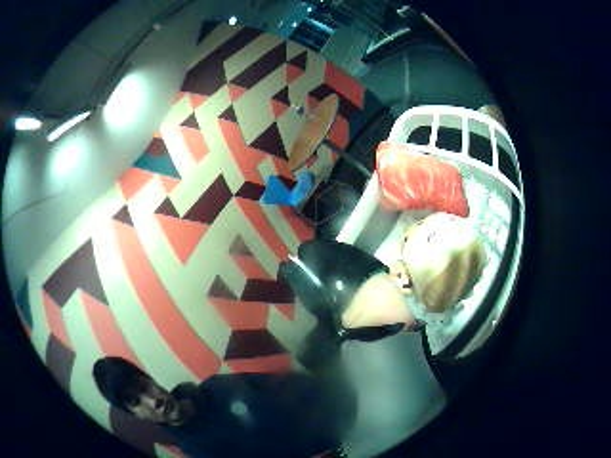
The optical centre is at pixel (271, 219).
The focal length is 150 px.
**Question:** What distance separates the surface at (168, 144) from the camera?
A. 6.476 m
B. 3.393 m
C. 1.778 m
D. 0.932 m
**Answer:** C

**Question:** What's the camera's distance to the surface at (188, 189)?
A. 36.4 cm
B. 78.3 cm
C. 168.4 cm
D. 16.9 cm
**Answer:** C

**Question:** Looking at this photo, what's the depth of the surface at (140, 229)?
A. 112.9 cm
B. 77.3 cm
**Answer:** A

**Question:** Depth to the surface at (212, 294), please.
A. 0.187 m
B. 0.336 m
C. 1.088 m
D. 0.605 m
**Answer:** C

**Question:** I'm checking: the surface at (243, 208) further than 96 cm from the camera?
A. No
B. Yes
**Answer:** B

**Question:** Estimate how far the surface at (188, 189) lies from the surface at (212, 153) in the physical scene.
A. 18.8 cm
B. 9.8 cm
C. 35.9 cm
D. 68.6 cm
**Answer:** D

